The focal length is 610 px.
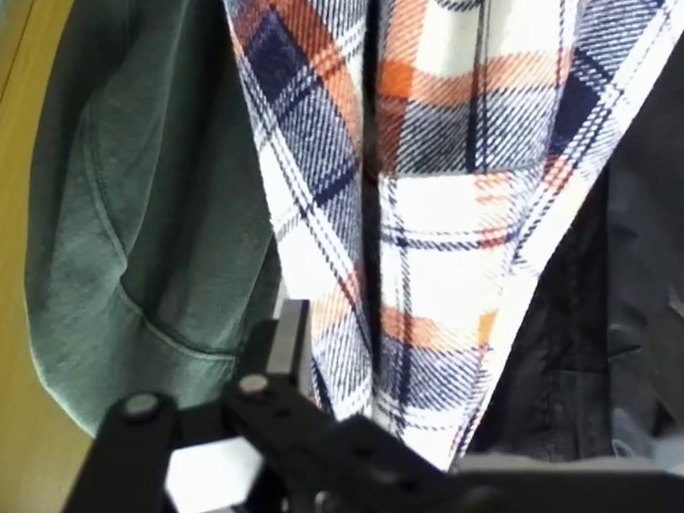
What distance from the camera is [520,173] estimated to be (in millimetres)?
212

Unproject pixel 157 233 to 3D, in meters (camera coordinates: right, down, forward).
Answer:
(-0.093, -0.012, 0.312)

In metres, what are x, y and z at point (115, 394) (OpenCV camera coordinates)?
(-0.110, 0.067, 0.300)

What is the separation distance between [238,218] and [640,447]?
22.5 cm

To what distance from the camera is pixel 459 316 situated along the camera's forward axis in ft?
0.724

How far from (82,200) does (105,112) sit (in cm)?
4.2

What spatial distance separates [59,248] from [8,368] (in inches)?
79.06

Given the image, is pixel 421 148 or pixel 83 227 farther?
pixel 83 227

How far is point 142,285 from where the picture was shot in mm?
313

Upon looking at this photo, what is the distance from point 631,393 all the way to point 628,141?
0.120 metres

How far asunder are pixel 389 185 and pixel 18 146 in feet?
7.232

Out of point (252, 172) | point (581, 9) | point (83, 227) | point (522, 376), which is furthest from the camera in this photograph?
point (522, 376)

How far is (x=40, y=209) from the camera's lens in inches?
11.44

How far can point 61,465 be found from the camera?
6.723 feet

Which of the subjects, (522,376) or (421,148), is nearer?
(421,148)

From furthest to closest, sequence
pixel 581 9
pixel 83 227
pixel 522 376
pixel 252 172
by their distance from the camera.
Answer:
1. pixel 522 376
2. pixel 252 172
3. pixel 83 227
4. pixel 581 9

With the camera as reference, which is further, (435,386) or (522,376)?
(522,376)

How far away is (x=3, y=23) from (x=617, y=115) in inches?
94.79

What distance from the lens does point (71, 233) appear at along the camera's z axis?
0.281m

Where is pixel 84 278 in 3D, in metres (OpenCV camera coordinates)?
(-0.118, 0.010, 0.284)

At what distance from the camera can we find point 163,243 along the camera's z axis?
314 mm

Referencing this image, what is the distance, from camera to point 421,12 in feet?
0.704

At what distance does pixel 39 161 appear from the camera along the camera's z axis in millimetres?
293
